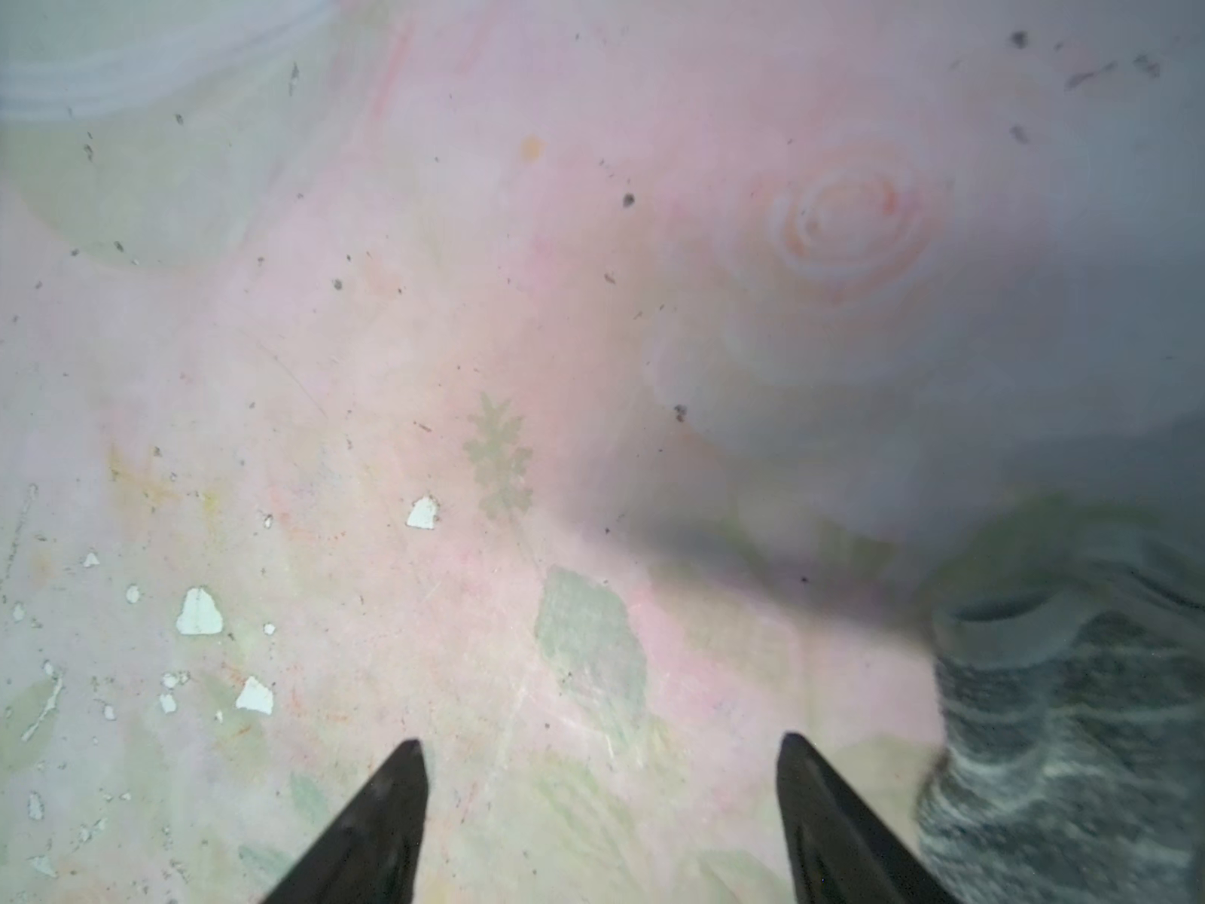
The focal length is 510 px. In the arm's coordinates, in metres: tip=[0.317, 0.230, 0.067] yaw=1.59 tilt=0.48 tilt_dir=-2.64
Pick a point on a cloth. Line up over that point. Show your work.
Cloth: pixel (1080, 728)
Spot straight below the gripper: (642, 641)
Gap right in the picture ~ 0.106 m
Gap up in the picture ~ -0.010 m
Picture right, in the arm's axes = (cos(yaw), sin(yaw)) = (cos(1.59), sin(1.59)) = (-0.019, 1.000)
Picture up, in the arm's axes = (-sin(yaw), cos(yaw)) = (-1.000, -0.019)
Move = gap right * picture right + gap up * picture up = 0.106 * (-0.019, 1.000) + (-0.010) * (-1.000, -0.019) = (0.008, 0.106) m
Goal = tip + move = (0.317, 0.230) + (0.008, 0.106) = (0.325, 0.336) m
Distance to move = sqrt(0.008**2 + 0.106**2) = 0.106 m
Lined up to begin with (within 0.02 m)? 0.106 >= 0.02, so no
